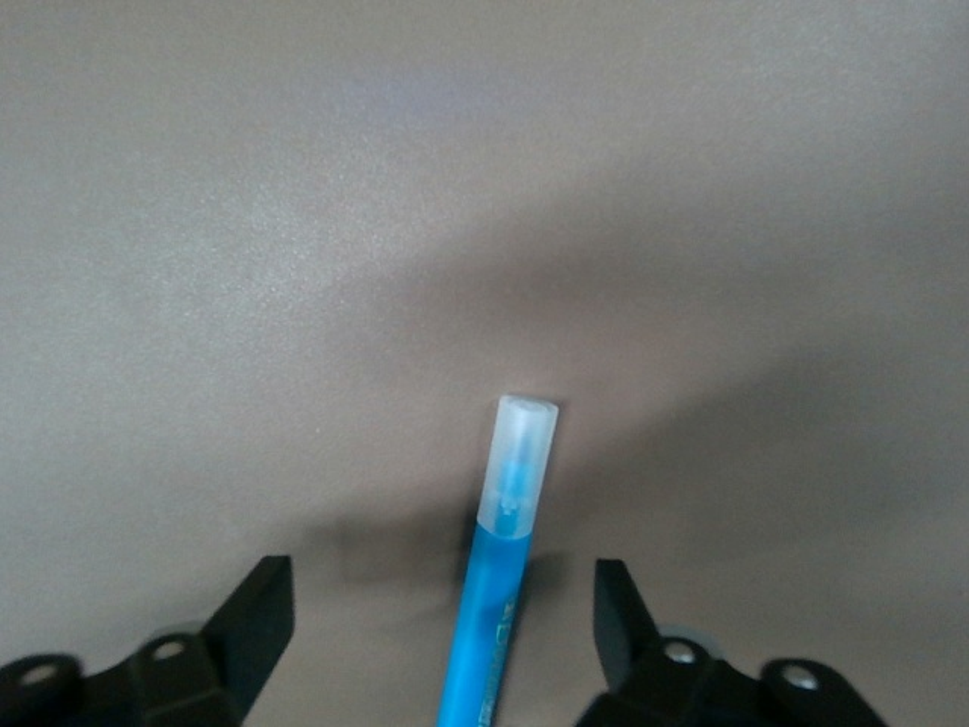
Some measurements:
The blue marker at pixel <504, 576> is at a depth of 15.6 cm.
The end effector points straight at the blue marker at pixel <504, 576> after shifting 1.5 cm to the right and 0.4 cm up.
